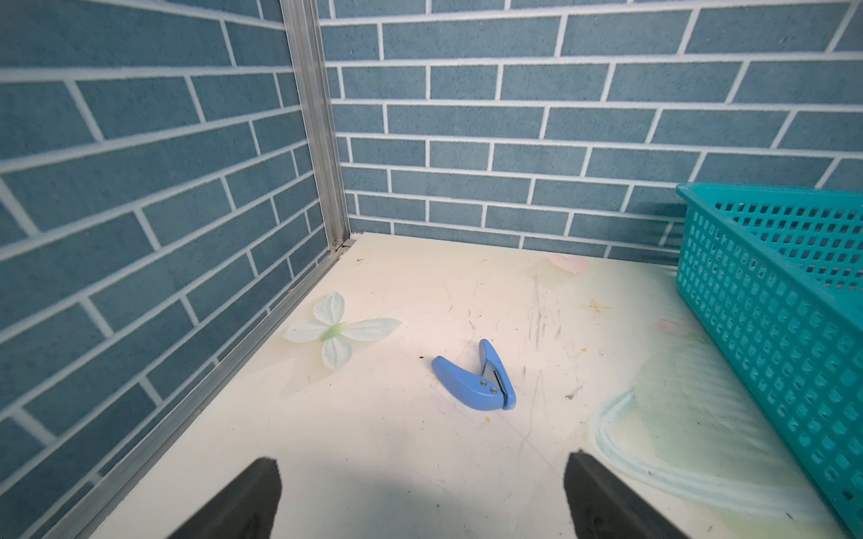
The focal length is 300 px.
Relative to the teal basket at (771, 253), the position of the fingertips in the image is lower.
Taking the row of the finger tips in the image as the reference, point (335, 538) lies below it.
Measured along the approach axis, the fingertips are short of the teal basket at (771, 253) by 13.8 centimeters.
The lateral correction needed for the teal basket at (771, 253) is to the right.
